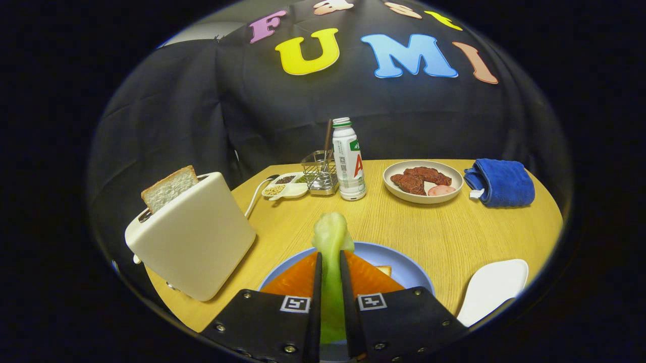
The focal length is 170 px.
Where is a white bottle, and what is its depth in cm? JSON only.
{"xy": [348, 162], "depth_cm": 33.5}
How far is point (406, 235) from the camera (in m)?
0.243
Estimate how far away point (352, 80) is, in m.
0.511
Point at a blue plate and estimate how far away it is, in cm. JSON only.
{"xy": [409, 275], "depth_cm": 15.4}
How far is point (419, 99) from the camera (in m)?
0.459
